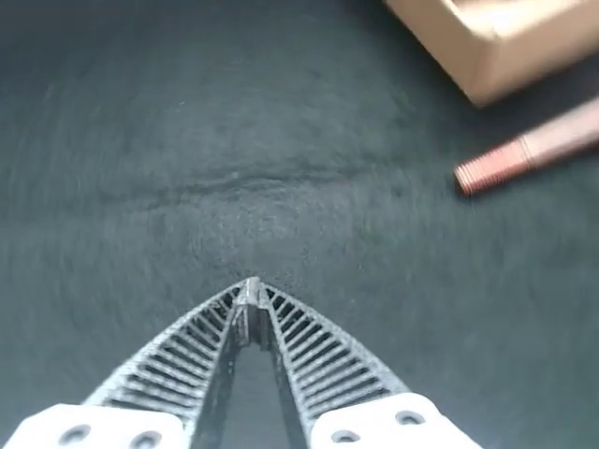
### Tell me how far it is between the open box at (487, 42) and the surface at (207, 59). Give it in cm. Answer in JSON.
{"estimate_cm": 15.8}

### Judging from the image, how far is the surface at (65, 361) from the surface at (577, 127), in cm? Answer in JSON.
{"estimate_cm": 24.3}

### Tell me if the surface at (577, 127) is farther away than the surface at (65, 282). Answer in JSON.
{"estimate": false}

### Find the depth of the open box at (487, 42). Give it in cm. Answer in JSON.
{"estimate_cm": 16.9}

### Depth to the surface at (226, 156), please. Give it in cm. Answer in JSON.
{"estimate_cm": 22.3}

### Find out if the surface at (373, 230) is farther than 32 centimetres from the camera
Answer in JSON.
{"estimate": false}

